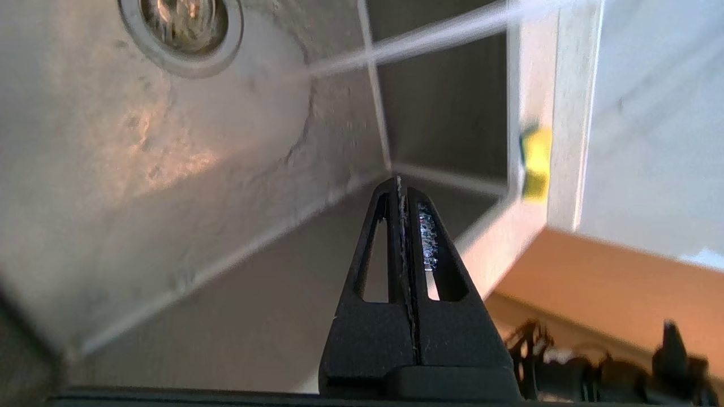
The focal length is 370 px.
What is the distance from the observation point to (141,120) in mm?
353

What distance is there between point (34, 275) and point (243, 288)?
18.2 cm

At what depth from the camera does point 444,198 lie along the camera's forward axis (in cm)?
51.2

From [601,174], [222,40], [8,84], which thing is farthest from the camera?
[601,174]

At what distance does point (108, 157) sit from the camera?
33.8 centimetres

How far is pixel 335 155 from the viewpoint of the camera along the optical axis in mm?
548

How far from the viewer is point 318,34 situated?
0.490m

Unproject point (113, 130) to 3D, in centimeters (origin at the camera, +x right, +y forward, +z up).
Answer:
(-23.2, 33.8, 7.2)

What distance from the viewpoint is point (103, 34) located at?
32.1cm

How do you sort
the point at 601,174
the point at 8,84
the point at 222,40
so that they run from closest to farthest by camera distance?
the point at 8,84 < the point at 222,40 < the point at 601,174

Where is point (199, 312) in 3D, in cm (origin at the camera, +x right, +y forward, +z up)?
(-17.6, 38.9, -11.0)

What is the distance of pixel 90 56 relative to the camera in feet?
1.037

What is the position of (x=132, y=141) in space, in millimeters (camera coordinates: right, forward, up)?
(-223, 351, 65)

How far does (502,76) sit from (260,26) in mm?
287

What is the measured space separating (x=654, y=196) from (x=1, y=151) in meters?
0.701

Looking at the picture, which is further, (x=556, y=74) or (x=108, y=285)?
(x=556, y=74)

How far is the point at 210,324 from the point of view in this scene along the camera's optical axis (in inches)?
14.77

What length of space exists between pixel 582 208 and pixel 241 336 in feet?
1.672

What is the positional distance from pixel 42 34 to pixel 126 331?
278mm

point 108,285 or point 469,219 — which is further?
point 469,219

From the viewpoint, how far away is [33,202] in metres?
0.304

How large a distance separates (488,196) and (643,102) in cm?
21.4

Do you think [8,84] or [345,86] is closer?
[8,84]
